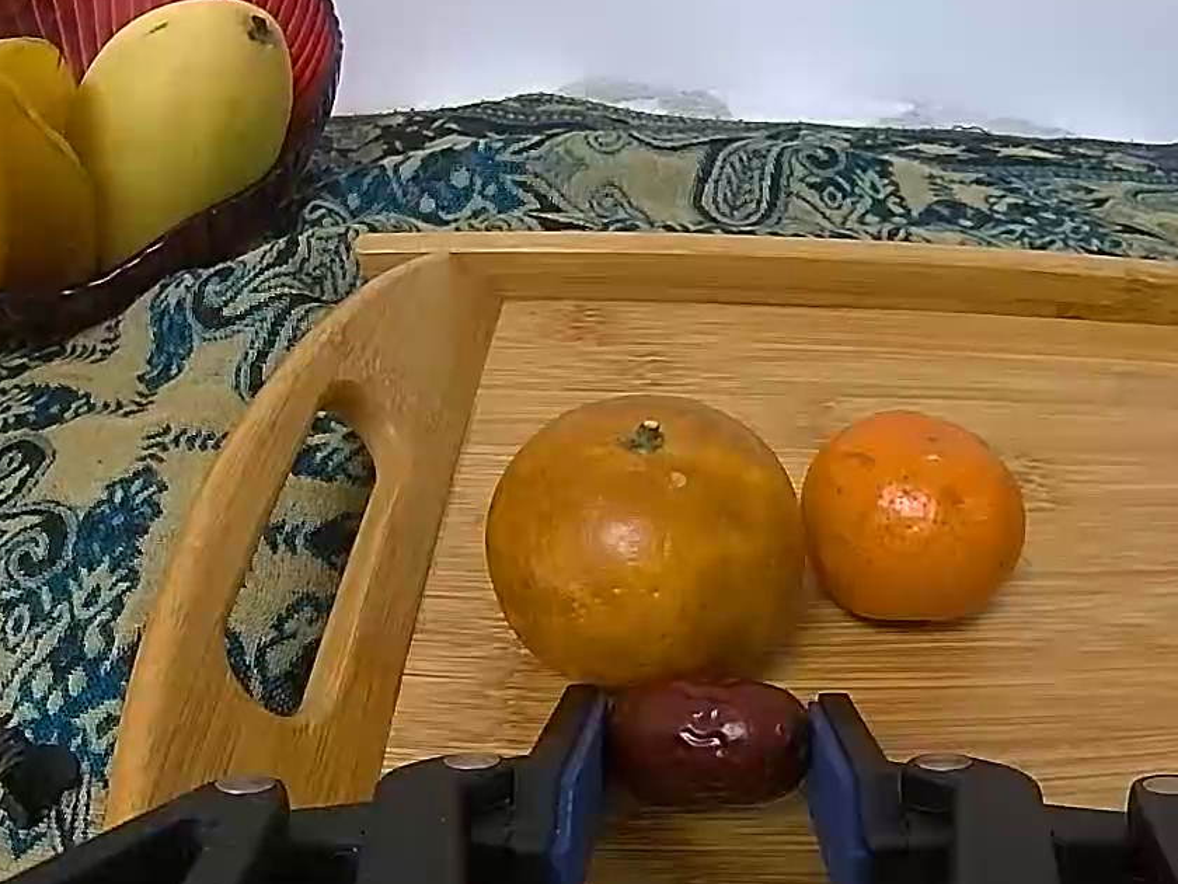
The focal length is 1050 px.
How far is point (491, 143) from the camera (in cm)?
36.0
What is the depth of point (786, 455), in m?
0.239
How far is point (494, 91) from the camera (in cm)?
54.6
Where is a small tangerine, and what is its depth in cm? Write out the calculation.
Pixel: (913, 515)
Edge pixels: (914, 413), (914, 625)
Apparent span = 625 - 413 = 212 px
Actual span ~ 3.9 cm
Distance = focal length * actual span / apparent span = 1050 * 3.9 / 212 = 19.3 cm
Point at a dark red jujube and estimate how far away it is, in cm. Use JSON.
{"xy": [707, 742], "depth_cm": 13.9}
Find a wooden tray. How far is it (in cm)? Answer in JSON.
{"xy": [1070, 309], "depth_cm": 29.2}
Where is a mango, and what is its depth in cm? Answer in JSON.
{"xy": [185, 107], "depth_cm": 29.1}
